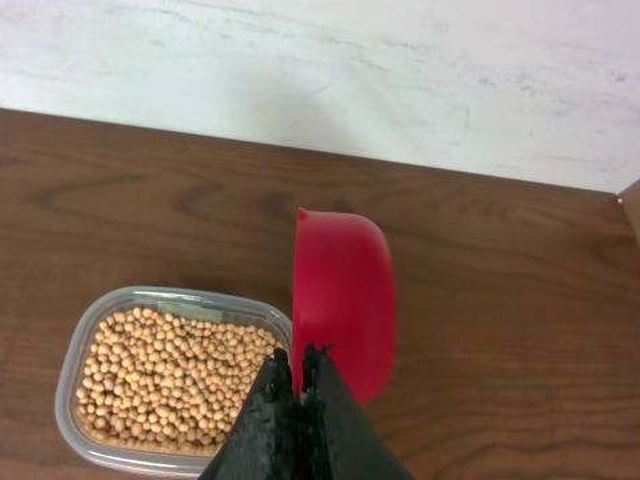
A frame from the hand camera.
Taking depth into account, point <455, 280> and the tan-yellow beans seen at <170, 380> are 323 mm apart.
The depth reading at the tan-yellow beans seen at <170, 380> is 297 mm.
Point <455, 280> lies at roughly 490 mm from the camera.
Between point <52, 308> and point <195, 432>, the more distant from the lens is point <52, 308>.
